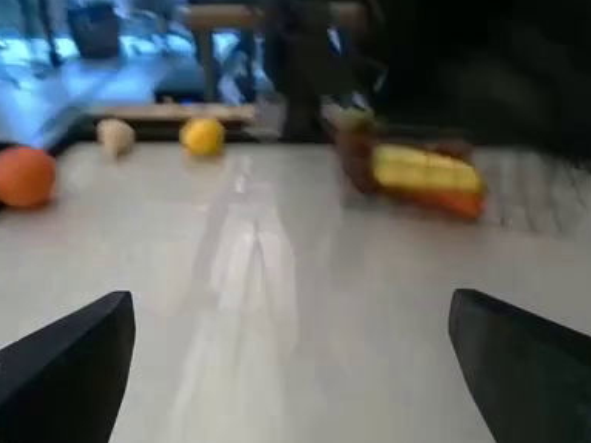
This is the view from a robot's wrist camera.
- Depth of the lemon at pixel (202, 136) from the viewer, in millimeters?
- 691 millimeters from the camera.
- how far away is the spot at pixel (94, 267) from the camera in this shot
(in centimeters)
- 48.4 centimeters.
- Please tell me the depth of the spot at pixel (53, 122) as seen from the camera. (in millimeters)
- 3107 millimeters or so.
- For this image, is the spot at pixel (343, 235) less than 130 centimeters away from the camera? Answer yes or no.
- yes
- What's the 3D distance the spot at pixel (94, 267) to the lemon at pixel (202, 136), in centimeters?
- Around 27.4 centimeters.
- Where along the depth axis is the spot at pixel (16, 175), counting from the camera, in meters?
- Looks like 0.549 meters.
